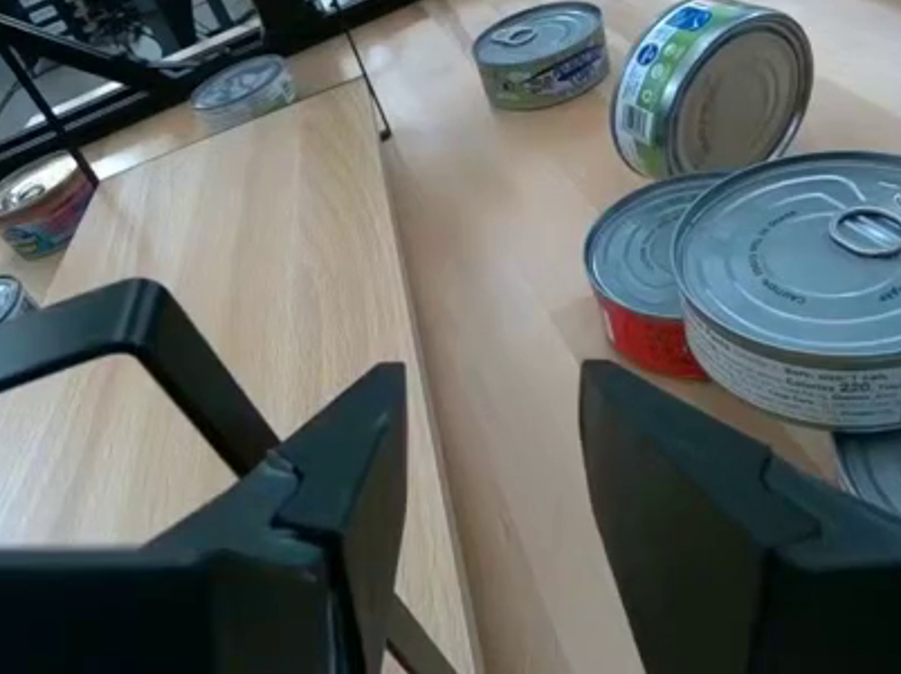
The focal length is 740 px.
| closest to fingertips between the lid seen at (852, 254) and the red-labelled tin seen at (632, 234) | The lid. |
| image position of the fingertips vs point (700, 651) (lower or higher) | Higher. |
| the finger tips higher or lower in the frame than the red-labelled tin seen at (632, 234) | Lower. |
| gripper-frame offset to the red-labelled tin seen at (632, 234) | Right by 2.9 inches; down by 1.3 inches; forward by 7.1 inches. |
